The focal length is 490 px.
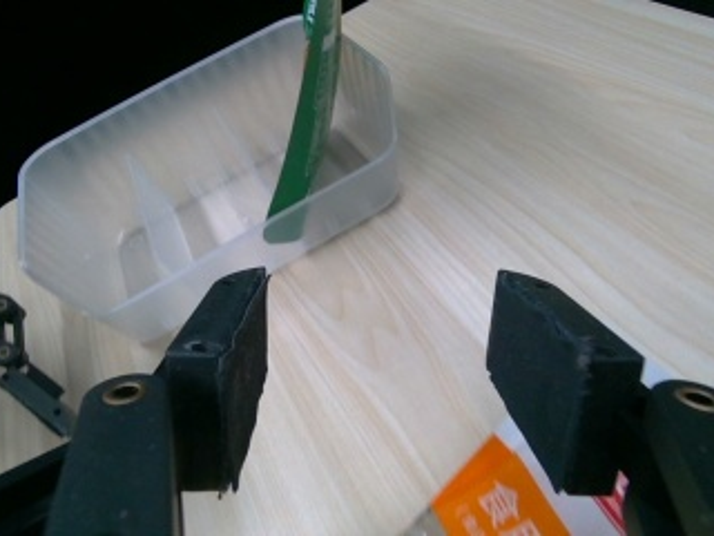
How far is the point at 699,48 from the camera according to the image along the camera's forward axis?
367 millimetres

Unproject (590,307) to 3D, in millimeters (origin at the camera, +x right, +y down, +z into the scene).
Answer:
(123, 21, 264)

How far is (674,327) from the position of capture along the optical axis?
246 mm

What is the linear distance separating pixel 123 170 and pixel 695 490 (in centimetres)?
39.3

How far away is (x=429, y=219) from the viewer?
1.080ft

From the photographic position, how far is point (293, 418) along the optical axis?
26.6 cm

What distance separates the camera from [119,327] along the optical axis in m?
0.289

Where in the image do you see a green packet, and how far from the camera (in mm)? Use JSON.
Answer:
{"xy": [306, 123], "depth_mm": 256}

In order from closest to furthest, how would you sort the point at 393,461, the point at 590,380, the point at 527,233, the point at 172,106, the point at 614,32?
the point at 590,380
the point at 393,461
the point at 527,233
the point at 172,106
the point at 614,32

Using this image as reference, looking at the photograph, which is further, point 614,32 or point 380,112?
point 614,32

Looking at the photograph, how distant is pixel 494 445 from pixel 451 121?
27.1 centimetres

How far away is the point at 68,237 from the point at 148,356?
0.101 m

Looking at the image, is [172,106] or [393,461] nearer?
[393,461]

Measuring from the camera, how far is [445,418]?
246 mm

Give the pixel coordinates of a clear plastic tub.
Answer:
(137, 168)

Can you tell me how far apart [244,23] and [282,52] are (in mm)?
676

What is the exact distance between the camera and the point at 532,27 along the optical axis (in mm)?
438

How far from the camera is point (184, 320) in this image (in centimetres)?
31.7

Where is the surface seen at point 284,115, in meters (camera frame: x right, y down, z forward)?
(-0.060, -0.127, 0.399)
